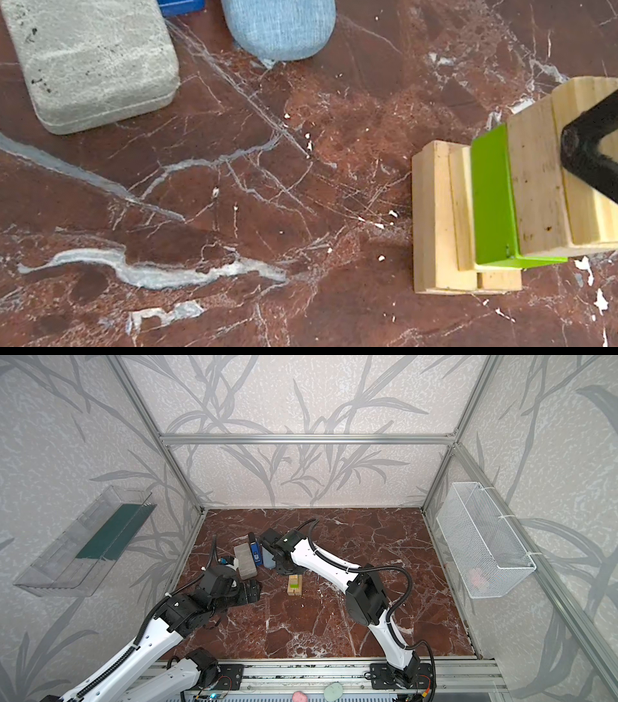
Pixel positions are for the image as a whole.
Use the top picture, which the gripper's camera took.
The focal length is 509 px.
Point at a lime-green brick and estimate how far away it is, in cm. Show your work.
Pixel: (496, 199)
Edges: (470, 147), (525, 268)
Span in pixels = √((525 − 470)² + (268 − 147)²) = 133 px
Physical span ≈ 6.3 cm
Depth = focal length × physical span ÷ span in pixels = 509 × 6.3 ÷ 133 = 24.1 cm
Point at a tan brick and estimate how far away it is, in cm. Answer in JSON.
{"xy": [537, 179], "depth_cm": 21.4}
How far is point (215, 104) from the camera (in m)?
0.278
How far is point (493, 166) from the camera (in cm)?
24.3
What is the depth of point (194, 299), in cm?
25.5
